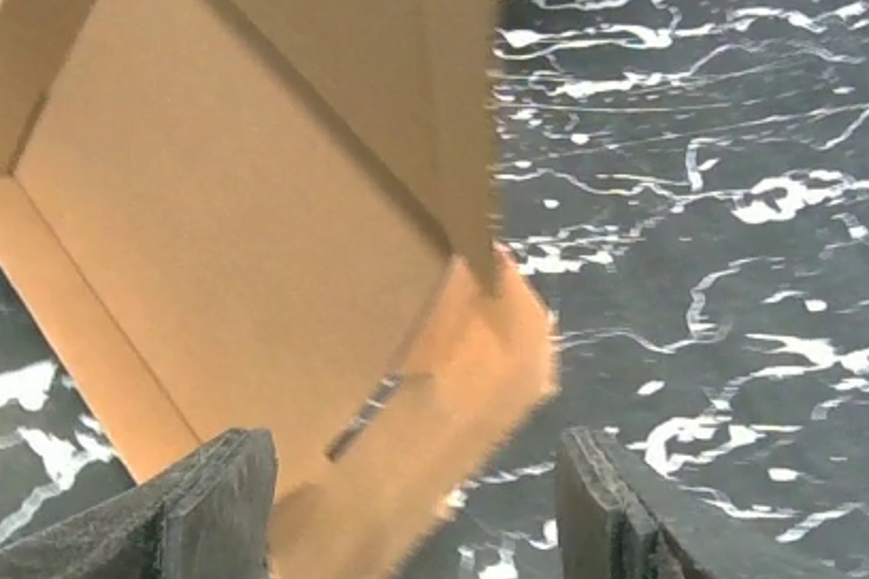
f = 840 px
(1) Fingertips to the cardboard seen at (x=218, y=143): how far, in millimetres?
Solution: 169 millimeters
